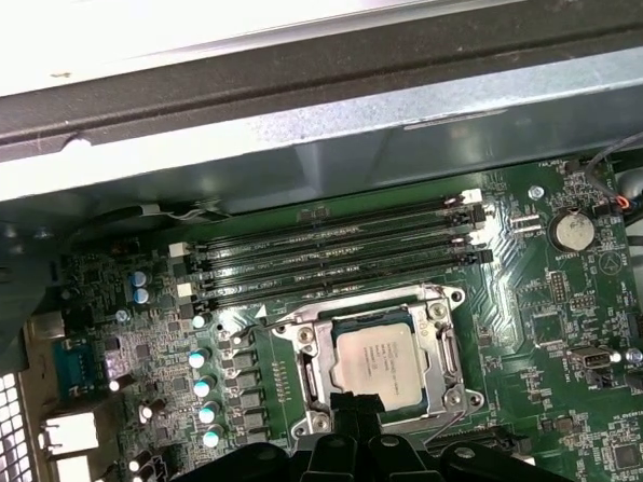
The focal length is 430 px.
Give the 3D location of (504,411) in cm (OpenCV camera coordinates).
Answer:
(9.7, 9.0, 22.2)

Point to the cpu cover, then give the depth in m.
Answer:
(449,354), 0.217 m

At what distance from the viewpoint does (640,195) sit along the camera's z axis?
0.234 m

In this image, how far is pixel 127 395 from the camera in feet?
0.742

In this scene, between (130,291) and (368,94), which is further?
(130,291)

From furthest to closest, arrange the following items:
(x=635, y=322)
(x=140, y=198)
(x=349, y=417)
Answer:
(x=635, y=322)
(x=140, y=198)
(x=349, y=417)

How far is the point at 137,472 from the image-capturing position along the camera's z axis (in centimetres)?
21.6

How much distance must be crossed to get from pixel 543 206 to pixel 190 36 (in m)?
0.225

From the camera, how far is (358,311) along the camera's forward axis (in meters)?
0.223

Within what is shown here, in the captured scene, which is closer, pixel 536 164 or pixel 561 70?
pixel 561 70

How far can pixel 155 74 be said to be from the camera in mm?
77

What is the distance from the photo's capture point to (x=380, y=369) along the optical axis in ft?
0.707

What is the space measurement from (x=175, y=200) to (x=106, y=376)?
11.1 centimetres

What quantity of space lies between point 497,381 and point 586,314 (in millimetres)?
59

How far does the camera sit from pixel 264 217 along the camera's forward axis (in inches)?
8.92

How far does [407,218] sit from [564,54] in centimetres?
14.7

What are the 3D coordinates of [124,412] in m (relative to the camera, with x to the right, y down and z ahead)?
(-0.104, 0.091, 0.225)

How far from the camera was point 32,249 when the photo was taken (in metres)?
0.176
